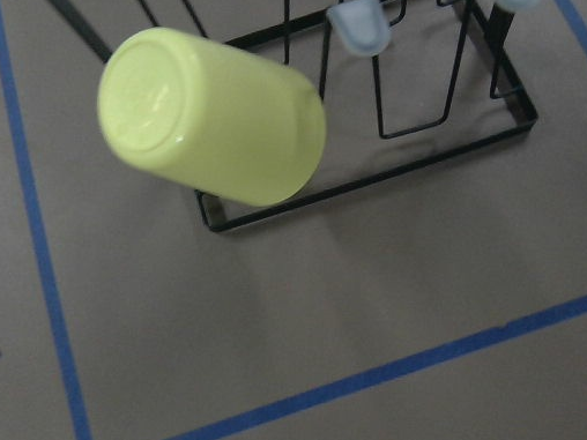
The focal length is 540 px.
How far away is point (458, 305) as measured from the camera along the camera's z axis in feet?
1.09

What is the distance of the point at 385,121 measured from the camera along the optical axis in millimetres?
373

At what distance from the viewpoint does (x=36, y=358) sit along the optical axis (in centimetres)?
35.9

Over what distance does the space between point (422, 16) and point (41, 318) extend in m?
0.34

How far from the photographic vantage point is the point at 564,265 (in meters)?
0.33

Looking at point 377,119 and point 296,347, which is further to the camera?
point 377,119

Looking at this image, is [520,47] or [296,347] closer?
[296,347]

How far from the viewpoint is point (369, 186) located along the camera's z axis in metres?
0.36

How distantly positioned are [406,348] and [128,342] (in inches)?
7.07

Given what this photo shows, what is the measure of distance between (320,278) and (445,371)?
0.314 ft

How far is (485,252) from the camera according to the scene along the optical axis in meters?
0.34

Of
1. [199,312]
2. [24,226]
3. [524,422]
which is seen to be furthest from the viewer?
[24,226]

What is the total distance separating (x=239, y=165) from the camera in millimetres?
245

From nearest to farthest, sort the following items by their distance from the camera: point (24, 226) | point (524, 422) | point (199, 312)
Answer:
1. point (524, 422)
2. point (199, 312)
3. point (24, 226)

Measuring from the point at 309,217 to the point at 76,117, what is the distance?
0.633ft

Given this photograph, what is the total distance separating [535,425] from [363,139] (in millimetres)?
209

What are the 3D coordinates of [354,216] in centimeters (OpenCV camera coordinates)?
(4.1, -0.2, 35.7)

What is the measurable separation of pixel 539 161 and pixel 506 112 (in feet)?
0.13

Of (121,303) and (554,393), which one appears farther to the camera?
(121,303)

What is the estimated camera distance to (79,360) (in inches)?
13.96

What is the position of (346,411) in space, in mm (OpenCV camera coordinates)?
(32, 117, 325)

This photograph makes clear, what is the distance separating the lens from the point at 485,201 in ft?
1.14

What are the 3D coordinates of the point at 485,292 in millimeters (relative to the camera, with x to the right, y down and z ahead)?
(121, 46, 333)
